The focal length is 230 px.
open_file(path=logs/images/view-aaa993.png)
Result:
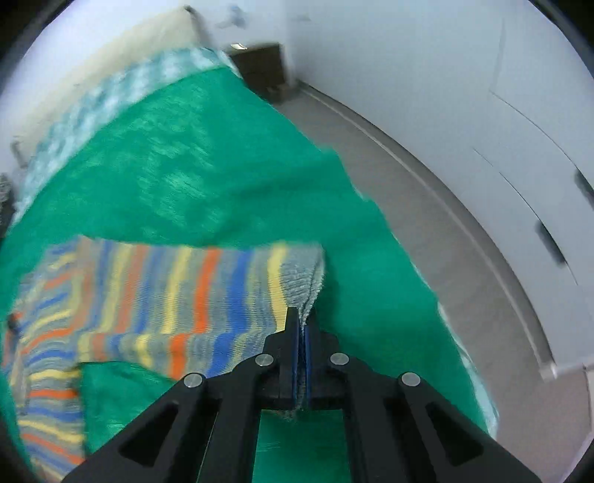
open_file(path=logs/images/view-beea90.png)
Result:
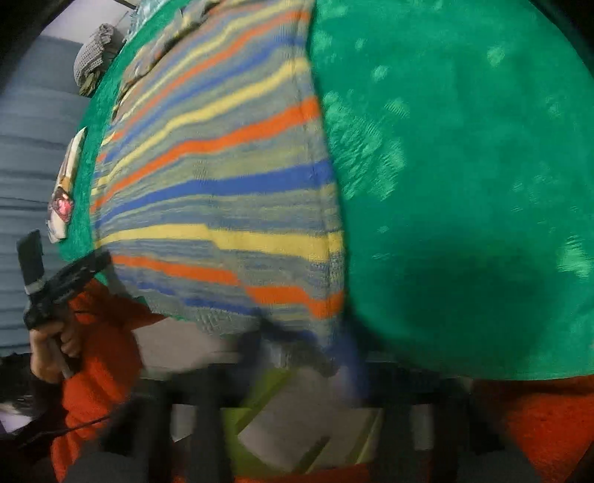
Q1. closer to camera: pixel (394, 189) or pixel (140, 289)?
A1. Pixel (394, 189)

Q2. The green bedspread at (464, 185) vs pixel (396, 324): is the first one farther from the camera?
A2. No

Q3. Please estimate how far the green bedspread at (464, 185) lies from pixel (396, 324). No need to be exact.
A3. 7 cm

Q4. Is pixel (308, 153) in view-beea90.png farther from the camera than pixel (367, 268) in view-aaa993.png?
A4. No

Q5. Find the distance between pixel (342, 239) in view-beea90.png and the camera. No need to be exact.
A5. 10 cm

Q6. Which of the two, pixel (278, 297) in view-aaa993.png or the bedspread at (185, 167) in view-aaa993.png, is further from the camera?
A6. The bedspread at (185, 167) in view-aaa993.png

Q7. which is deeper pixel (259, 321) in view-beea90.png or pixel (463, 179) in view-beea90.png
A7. Pixel (259, 321) in view-beea90.png

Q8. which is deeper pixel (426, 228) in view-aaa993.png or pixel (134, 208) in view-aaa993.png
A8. Pixel (426, 228) in view-aaa993.png

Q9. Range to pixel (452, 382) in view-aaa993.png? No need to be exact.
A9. 11 cm

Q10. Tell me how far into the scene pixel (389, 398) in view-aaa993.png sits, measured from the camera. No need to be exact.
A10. 6 cm

